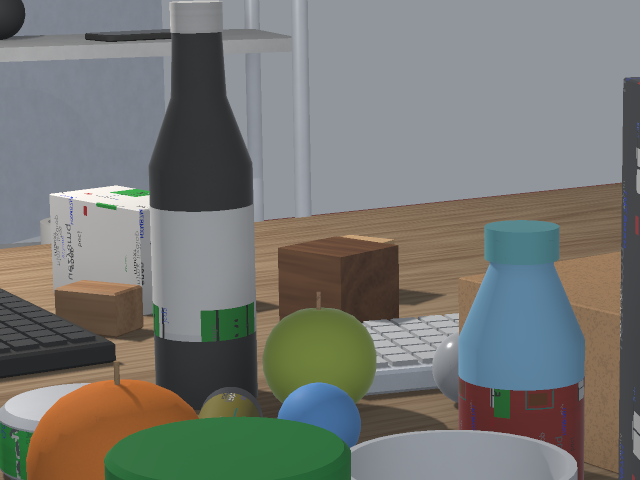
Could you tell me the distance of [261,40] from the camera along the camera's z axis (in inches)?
84.70

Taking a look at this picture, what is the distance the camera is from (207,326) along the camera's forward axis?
1006 mm

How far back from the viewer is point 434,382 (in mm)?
1050

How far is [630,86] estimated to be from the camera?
0.737 m

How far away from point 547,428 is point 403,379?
0.348m

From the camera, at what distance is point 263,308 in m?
1.286

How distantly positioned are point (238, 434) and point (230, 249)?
0.464 metres

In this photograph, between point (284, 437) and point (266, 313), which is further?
point (266, 313)

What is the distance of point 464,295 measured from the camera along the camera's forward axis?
37.99 inches

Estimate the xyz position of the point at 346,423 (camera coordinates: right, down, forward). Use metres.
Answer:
(0.013, 0.092, 0.886)

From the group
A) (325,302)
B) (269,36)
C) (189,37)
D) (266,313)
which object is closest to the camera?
(189,37)

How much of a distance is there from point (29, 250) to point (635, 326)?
2.913ft

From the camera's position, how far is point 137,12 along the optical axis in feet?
20.288

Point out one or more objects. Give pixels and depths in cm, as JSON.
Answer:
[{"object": "bottle", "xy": [523, 343], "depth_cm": 69.3}]

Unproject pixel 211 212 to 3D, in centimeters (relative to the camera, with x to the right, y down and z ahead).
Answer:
(-6.1, -1.5, 99.6)

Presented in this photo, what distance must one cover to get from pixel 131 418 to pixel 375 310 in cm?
46.0

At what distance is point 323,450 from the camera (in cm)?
52.6

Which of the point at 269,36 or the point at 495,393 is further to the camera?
the point at 269,36
